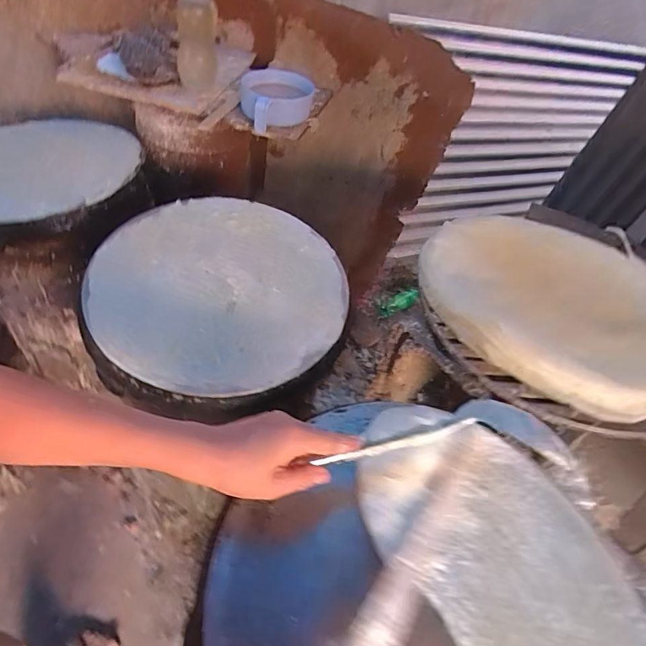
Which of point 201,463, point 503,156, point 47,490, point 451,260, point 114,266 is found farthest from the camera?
point 503,156

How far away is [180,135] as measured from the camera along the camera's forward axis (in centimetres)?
91.1

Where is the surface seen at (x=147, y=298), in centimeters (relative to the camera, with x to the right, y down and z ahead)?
(-24.4, -3.6, 57.6)

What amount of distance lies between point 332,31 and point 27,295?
0.899 m

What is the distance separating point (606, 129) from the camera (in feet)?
4.626

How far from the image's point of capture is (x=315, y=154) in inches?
49.55

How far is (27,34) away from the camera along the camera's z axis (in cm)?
95.3

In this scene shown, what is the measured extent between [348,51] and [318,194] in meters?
0.424

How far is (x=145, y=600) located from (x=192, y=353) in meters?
0.871

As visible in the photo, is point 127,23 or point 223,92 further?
point 127,23

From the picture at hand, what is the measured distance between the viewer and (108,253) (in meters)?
0.606

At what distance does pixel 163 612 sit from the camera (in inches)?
41.95

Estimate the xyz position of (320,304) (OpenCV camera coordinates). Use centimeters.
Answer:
(-0.7, -3.0, 62.2)

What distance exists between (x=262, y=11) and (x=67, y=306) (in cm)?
89.2

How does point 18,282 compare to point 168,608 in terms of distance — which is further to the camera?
point 168,608

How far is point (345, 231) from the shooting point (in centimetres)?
138.0

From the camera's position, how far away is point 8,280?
718mm

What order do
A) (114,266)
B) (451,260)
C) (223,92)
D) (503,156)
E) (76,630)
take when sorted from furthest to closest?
(503,156)
(76,630)
(223,92)
(451,260)
(114,266)

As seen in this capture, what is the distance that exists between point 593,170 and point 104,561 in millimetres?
1854

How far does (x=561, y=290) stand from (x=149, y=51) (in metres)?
0.957

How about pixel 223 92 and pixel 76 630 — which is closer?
pixel 223 92

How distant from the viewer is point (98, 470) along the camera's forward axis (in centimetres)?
119.6

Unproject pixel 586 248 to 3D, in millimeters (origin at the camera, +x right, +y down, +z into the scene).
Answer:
(415, -125, 740)
